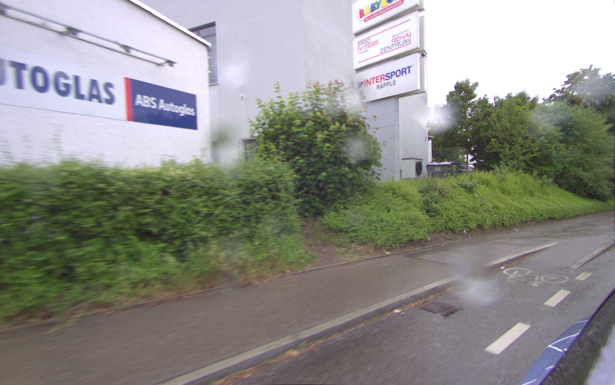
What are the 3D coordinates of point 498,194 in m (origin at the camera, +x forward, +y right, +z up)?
(13.11, 8.05, -0.22)

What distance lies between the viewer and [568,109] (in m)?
28.2

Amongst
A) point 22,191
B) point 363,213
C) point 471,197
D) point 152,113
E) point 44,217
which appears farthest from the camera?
point 471,197

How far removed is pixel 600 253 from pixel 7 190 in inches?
463

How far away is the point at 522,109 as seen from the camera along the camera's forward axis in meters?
19.4

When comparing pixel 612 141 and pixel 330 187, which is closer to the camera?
pixel 330 187

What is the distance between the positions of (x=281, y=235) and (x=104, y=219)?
2.96 meters

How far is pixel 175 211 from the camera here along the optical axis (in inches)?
180

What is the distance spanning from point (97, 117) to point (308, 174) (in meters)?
4.95

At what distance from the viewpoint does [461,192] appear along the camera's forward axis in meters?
11.4

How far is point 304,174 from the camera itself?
8.06 meters

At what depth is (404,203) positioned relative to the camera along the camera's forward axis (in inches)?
340

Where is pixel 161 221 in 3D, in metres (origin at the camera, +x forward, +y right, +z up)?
(4.52, -2.01, -0.44)

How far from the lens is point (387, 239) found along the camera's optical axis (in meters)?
7.23

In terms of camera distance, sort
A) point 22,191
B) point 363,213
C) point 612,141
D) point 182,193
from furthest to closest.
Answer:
1. point 612,141
2. point 363,213
3. point 182,193
4. point 22,191

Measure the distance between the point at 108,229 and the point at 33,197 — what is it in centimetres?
84

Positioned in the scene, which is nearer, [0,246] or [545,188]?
[0,246]

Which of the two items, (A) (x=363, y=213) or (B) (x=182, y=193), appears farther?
(A) (x=363, y=213)

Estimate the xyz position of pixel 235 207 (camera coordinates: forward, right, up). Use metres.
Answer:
(5.49, -1.17, -0.30)

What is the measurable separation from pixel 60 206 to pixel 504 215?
1305cm

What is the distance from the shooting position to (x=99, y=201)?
401cm

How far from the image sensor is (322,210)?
8061 mm

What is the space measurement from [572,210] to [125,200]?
22438 mm
